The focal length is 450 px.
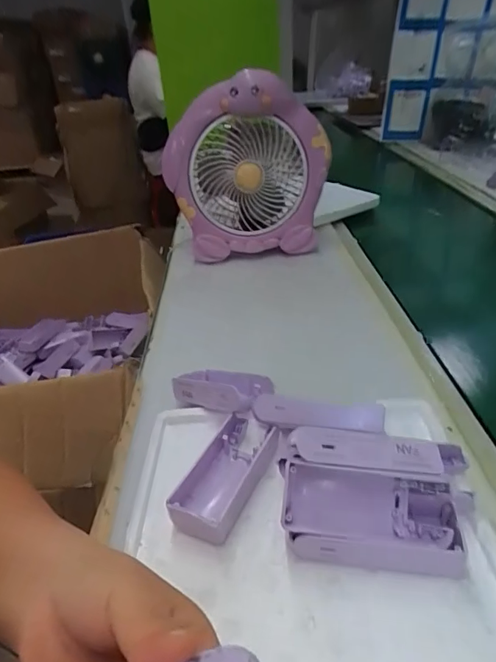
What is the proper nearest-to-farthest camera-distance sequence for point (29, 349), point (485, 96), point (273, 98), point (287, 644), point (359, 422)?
point (287, 644)
point (359, 422)
point (273, 98)
point (29, 349)
point (485, 96)

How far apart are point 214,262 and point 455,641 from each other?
0.602 meters

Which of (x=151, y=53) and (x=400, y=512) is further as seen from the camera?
(x=151, y=53)

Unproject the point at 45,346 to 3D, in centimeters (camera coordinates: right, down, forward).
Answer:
(-42.2, 3.2, 94.3)

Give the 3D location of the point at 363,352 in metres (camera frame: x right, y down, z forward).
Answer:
(0.157, 0.029, 0.614)

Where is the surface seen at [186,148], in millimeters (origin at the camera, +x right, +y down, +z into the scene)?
(-106, -314, 777)

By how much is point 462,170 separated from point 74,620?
1311 mm

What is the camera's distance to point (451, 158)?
4.047 ft

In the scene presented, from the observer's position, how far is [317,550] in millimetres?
296

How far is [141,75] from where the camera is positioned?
198.9 cm

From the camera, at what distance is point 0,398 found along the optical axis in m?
0.519

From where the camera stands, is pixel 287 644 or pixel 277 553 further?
pixel 277 553

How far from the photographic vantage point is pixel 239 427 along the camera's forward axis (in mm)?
395

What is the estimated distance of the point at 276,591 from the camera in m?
0.292

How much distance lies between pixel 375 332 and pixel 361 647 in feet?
1.262

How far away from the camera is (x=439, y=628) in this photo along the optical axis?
26.8cm

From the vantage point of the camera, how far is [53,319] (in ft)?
3.217

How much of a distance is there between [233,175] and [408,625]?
623 millimetres

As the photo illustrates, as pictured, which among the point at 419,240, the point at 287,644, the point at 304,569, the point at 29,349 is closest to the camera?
the point at 287,644

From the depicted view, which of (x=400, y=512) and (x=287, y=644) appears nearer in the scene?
(x=287, y=644)

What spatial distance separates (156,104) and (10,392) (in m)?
1.775

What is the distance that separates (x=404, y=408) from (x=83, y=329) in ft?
2.518

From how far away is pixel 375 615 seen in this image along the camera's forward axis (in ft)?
0.909
